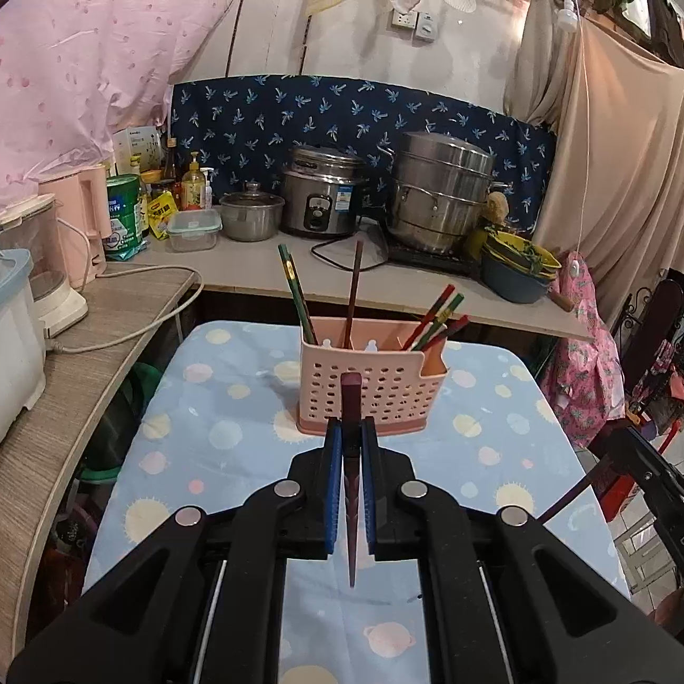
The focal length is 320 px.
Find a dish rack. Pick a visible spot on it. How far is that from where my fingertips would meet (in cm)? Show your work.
Where the fingertips would meet: pixel (350, 425), depth ≈ 13.1 cm
Dish rack: pixel (401, 383), depth ≈ 38.1 cm
Ahead = object depth - fingertip depth = 38.1 - 13.1 = 25.0 cm
Right of the fingertips ≈ 6.0 cm
Down from the fingertips ≈ 1.5 cm
Total distance = √(ahead² + right² + down²) = √(25.0² + 6.0² + 1.5²) = 25.8 cm
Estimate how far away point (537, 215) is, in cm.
100.6
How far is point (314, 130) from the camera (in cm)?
93.3
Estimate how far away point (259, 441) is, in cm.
39.3
